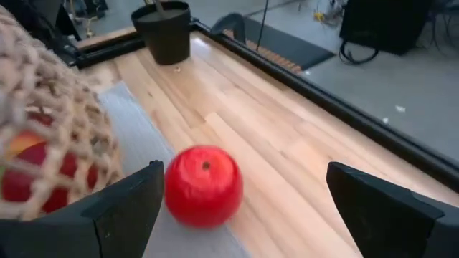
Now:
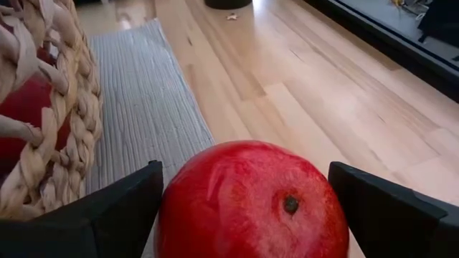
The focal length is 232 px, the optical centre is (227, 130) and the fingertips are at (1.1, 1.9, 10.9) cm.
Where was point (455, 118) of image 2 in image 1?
[314, 114]
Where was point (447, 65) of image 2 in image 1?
[308, 85]
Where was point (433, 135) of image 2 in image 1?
[300, 125]
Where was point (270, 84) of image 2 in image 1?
[208, 114]
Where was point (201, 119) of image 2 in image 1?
[167, 144]
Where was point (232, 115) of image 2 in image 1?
[186, 139]
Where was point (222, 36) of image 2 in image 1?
[172, 86]
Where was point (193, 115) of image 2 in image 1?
[162, 143]
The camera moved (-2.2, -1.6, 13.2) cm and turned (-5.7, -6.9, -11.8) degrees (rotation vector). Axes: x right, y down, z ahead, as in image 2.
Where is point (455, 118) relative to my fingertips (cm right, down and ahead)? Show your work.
In image 1: (314, 114)
Lens distortion: small
With the camera's turn undone = (314, 114) rotated by (5.7, 6.9, 11.8) degrees = (352, 112)
Shift in x = 352 − 455 = -103 px
Pixels from centre = 352 − 227 = 125 px
Depth = (focal length × move right − pixels from centre × move ahead) ÷ shift = (232 × (-2.2) − 125 × 13.2) ÷ (-103) = (-510.4 − 1650) ÷ (-103) = -2160.4 ÷ (-103) = 21.0 cm
Right of the camera ≈ 20.8 cm
Down from the camera ≈ -1.1 cm
From the fingertips = (right, down, depth) − fingertips = (20.8, -1.1, 21.0) − (1.1, 1.9, 10.9) = (19.7, -3.0, 10.1) cm
Between the fingers? no
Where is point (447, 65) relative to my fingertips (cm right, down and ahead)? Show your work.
In image 1: (308, 85)
Lens distortion: small
With the camera's turn undone = (308, 85) rotated by (5.7, 6.9, 11.8) degrees = (354, 80)
Shift in x = 354 − 447 = -93 px
Pixels from centre = 354 − 227 = 127 px
Depth = (focal length × move right − pixels from centre × move ahead) ÷ shift = (232 × (-2.2) − 127 × 13.2) ÷ (-93) = (-510.4 − 1676.4) ÷ (-93) = -2186.8 ÷ (-93) = 23.5 cm
Right of the camera ≈ 22.5 cm
Down from the camera ≈ -6.7 cm
From the fingertips = (right, down, depth) − fingertips = (22.5, -6.7, 23.5) − (1.1, 1.9, 10.9) = (21.4, -8.6, 12.6) cm
Between the fingers? no
